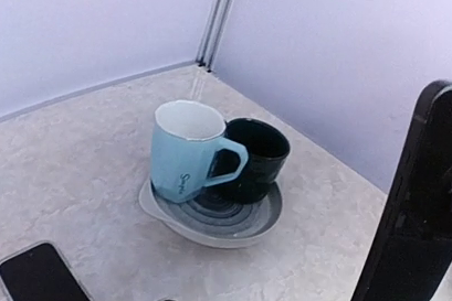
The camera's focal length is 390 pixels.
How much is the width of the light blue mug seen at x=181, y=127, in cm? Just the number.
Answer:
9.5
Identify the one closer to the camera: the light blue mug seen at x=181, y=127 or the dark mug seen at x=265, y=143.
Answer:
light blue mug
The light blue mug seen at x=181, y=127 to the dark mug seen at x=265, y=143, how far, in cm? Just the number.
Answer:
13.4
